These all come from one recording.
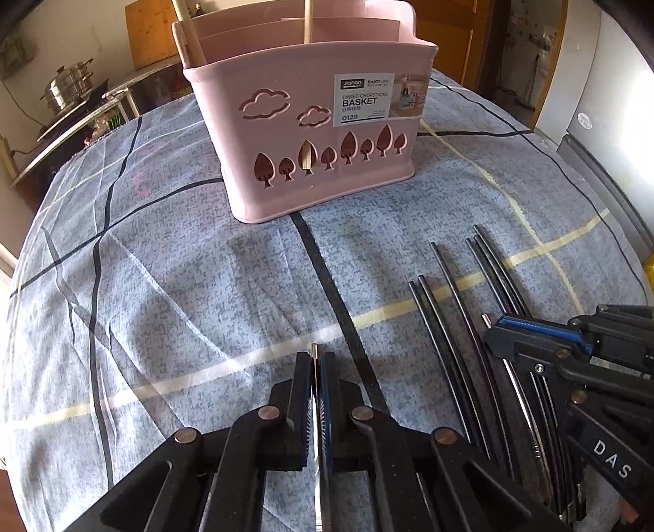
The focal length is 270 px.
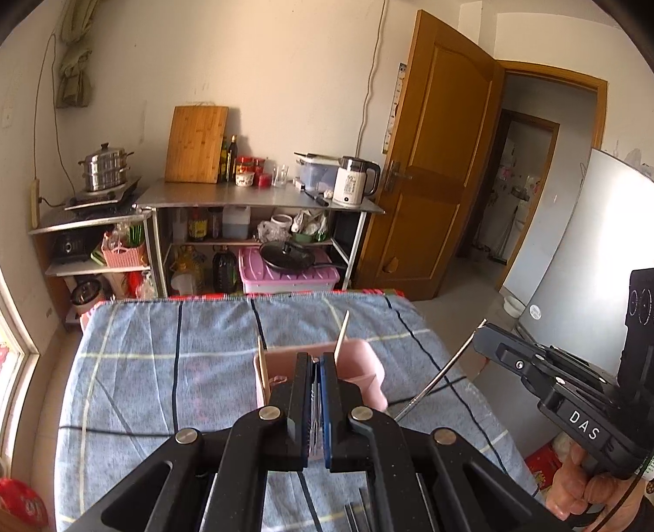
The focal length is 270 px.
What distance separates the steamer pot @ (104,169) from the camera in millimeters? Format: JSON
{"answer_mm": 869}
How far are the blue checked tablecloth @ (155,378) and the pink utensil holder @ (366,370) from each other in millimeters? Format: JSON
{"answer_mm": 344}
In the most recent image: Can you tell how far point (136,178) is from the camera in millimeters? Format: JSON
{"answer_mm": 1108}
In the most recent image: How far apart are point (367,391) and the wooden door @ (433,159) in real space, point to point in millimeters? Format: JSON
{"answer_mm": 1474}
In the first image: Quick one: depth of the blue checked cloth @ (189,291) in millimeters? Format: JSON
{"answer_mm": 144}
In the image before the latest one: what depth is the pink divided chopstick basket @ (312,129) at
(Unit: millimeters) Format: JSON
{"answer_mm": 142}
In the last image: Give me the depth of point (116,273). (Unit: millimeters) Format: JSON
{"answer_mm": 1194}
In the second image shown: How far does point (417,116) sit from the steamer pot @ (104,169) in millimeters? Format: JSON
{"answer_mm": 1607}
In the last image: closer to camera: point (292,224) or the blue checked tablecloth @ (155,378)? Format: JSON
{"answer": "blue checked tablecloth @ (155,378)"}
